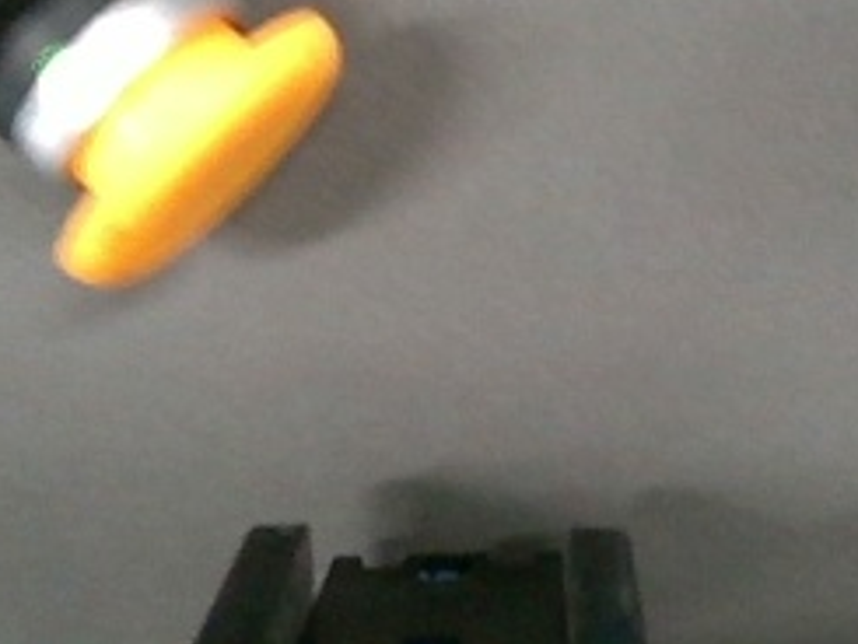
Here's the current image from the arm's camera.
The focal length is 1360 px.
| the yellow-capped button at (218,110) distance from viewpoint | 14.0 centimeters |
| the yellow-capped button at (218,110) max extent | 3.9 centimeters |
